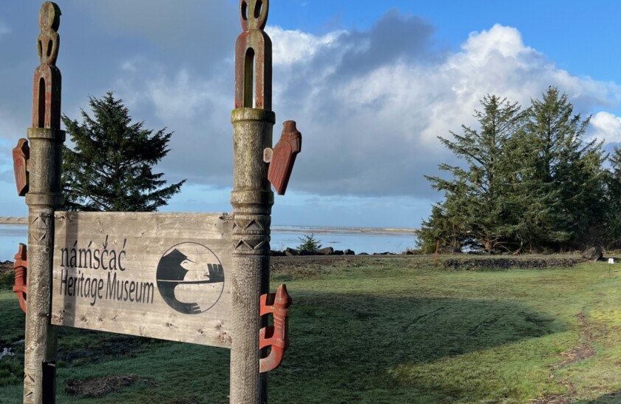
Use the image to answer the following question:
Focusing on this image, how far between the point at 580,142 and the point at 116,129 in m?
34.8

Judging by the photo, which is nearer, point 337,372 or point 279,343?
point 279,343

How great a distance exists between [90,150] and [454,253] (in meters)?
21.6

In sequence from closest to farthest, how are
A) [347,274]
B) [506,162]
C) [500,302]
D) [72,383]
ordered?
[72,383] < [500,302] < [347,274] < [506,162]

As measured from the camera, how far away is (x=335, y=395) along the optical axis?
11.1m

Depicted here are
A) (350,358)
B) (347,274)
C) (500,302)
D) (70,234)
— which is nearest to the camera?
(70,234)

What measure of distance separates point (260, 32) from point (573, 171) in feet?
146

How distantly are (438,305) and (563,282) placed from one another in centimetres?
884

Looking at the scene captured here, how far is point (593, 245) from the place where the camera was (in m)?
39.0

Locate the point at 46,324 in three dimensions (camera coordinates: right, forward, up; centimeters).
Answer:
(-273, 627, -126)

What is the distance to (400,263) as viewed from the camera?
1098 inches

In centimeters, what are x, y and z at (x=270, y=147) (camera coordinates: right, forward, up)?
(-30, 458, 40)

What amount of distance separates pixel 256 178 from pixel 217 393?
734cm

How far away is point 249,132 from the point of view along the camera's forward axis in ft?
15.0

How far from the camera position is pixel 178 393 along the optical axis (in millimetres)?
10670

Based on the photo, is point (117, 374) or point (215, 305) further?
point (117, 374)

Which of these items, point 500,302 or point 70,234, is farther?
point 500,302

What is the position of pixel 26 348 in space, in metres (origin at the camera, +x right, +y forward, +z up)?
(-2.94, 6.27, -1.51)

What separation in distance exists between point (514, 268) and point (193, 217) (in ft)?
86.0

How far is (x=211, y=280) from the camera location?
4998mm

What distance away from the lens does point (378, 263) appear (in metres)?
27.1

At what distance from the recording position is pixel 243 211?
15.1 ft

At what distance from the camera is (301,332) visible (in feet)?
50.4
